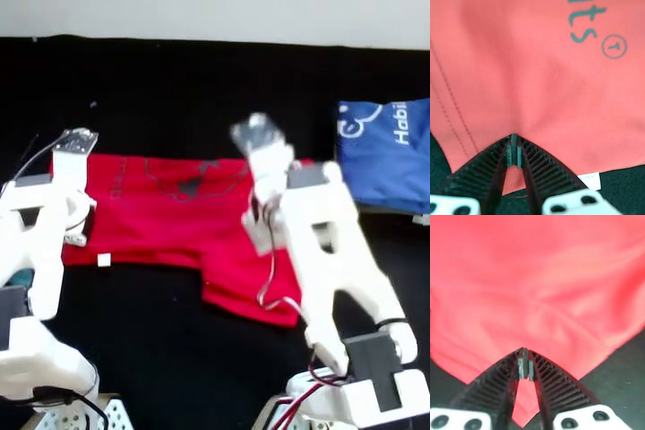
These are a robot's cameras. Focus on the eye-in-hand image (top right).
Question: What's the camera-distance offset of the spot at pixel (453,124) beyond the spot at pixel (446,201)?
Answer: approximately 5.6 cm

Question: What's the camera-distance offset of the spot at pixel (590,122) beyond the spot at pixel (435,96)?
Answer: approximately 2.1 cm

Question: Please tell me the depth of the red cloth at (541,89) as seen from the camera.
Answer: approximately 13.1 cm

